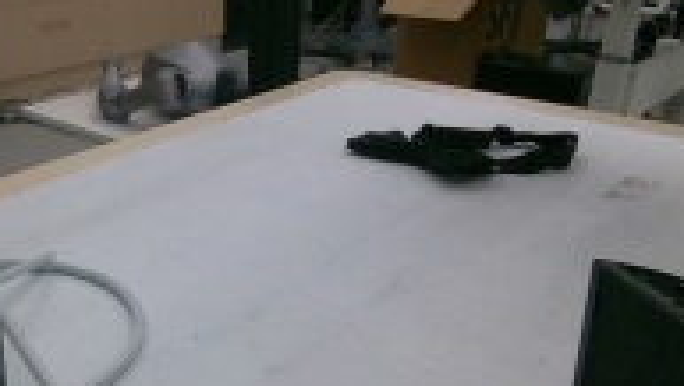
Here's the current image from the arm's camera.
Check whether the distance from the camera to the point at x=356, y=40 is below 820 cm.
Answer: yes
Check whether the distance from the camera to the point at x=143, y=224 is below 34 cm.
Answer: no
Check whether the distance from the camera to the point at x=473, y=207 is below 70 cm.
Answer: yes
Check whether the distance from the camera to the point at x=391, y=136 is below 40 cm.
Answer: no
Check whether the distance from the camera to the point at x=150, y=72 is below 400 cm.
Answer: yes
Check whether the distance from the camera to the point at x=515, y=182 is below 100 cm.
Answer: yes
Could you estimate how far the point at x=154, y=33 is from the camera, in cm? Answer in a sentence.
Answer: Measured from the camera, the point at x=154, y=33 is 332 cm away.
